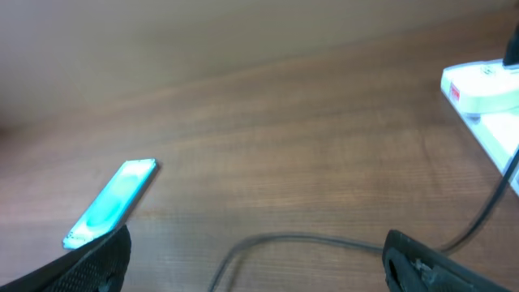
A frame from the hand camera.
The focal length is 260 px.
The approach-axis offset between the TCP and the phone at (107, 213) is 0.198 m.
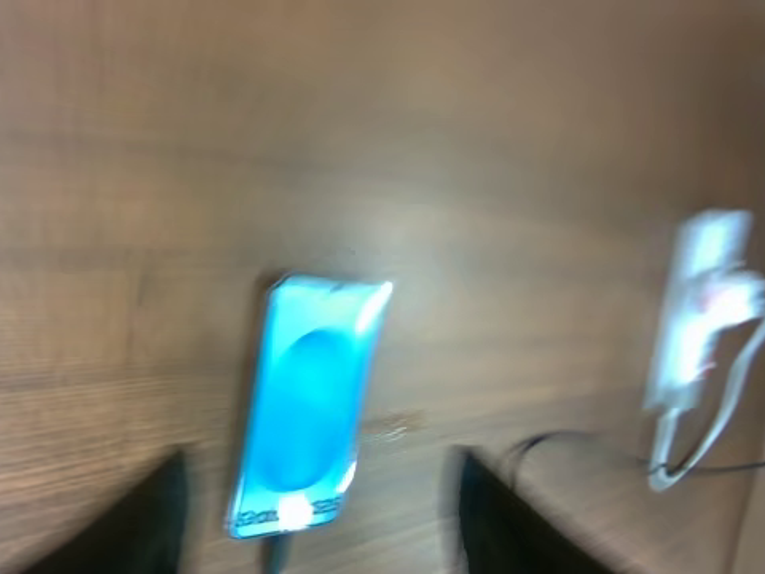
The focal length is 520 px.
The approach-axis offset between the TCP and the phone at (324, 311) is 0.168 m.
